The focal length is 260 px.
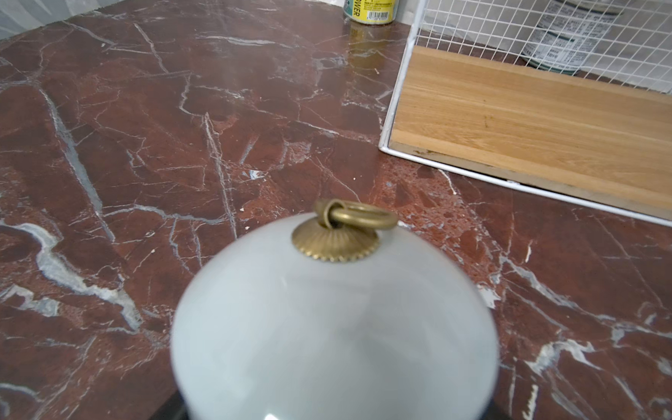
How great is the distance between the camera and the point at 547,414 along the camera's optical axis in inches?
4.91

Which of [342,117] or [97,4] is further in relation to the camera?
[97,4]

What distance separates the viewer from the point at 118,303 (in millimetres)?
136

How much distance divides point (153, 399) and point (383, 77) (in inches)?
12.79

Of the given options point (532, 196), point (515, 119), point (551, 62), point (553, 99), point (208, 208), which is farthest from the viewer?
point (551, 62)

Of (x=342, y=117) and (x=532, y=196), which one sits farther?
(x=342, y=117)

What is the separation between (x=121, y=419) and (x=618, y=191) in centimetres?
33.6

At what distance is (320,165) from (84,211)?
0.546 ft

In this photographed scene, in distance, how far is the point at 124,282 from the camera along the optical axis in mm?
143

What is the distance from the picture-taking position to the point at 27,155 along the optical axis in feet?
0.629

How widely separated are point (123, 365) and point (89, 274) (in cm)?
5.9

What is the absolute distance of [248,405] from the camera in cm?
4.3

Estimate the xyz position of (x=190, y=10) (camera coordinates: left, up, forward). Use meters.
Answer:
(0.214, 0.272, 0.376)

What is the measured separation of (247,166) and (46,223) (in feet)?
0.432

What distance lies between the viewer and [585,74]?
0.344 m

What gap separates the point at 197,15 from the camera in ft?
1.201

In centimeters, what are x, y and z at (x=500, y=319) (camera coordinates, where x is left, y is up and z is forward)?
(-9.5, -5.9, 15.0)

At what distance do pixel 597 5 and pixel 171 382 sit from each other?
0.495 m

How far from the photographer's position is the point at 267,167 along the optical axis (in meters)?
0.205

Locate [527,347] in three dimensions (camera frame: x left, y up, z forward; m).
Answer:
(-0.105, -0.071, 0.142)

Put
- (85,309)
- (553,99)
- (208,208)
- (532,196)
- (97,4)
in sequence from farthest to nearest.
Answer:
(97,4), (553,99), (532,196), (208,208), (85,309)

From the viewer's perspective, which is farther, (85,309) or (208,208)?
(208,208)

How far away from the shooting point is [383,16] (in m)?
0.386
